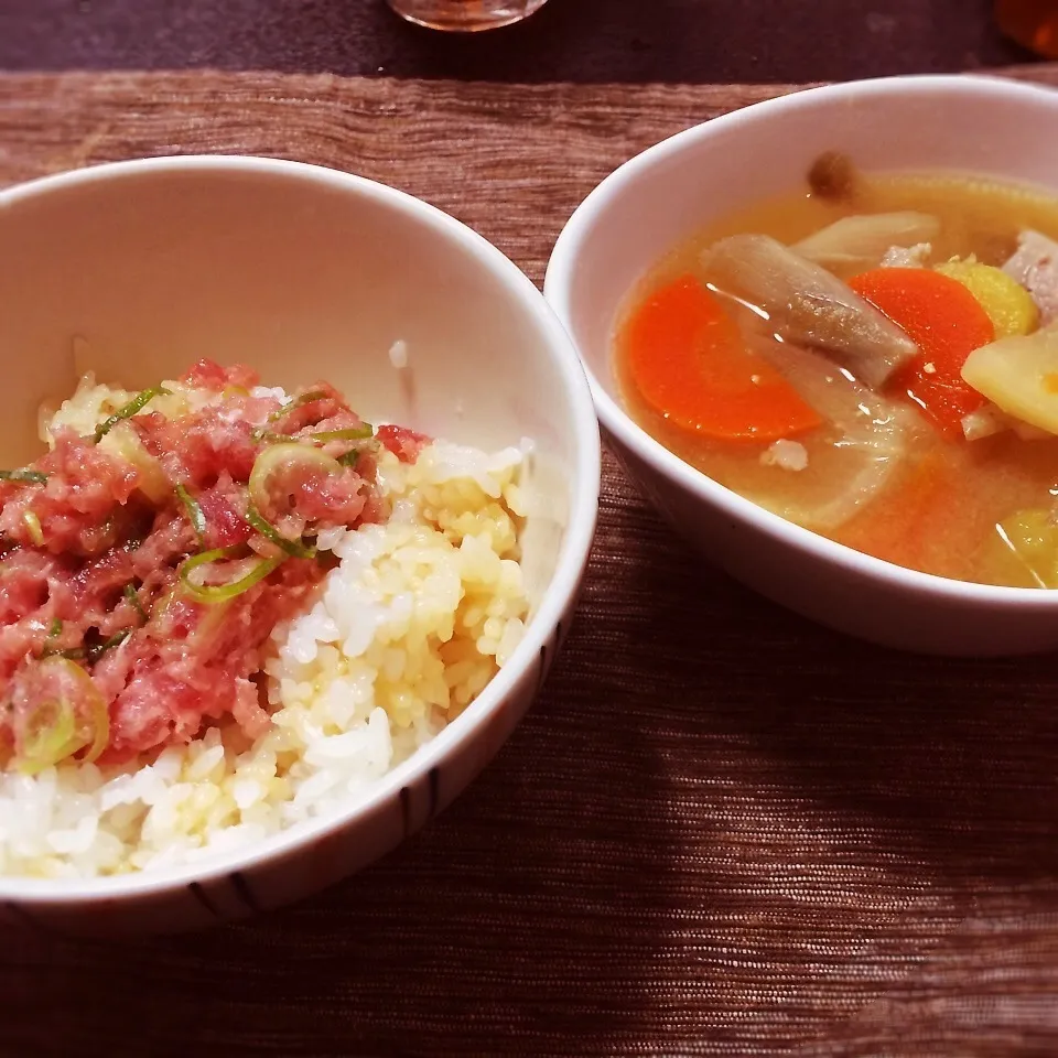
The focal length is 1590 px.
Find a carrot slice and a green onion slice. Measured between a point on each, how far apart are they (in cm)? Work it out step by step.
Carrot slice: at (708, 370), depth ≈ 29.9 cm
Green onion slice: at (64, 719), depth ≈ 22.8 cm
Offset in the image plane ≈ 11.6 cm
Depth offset = 29.9 - 22.8 = 7.1 cm
Total distance = sqrt(offset in the image plane^2 + depth offset^2) = sqrt(11.6^2 + 7.1^2) = 13.6 cm
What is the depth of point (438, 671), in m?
0.241
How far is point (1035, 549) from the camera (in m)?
0.275
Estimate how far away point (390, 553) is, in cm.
24.9
